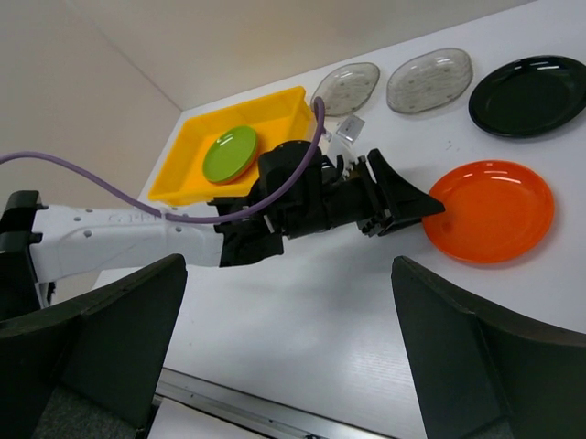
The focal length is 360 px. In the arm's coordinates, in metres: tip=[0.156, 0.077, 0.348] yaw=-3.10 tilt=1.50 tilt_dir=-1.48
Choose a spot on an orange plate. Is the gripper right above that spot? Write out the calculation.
Orange plate: pixel (490, 210)
Going straight down, the gripper lands at: (459, 389)
Offset right in the picture ≈ 0.087 m
Offset up in the picture ≈ 0.203 m
Picture right, in the arm's axes = (cos(yaw), sin(yaw)) = (cos(-3.10), sin(-3.10)) = (-0.999, -0.042)
Picture up, in the arm's axes = (-sin(yaw), cos(yaw)) = (0.042, -0.999)
Move = offset right × picture right + offset up × picture up = 0.087 × (-0.999, -0.042) + 0.203 × (0.042, -0.999) = (-0.078, -0.206) m
Target = tip + move = (0.156, 0.077) + (-0.078, -0.206) = (0.078, -0.129) m
Distance to move = √((-0.078)² + (-0.206)²) = 0.220 m
Lined up (within 0.02 m)? 0.220 ≥ 0.02, so no
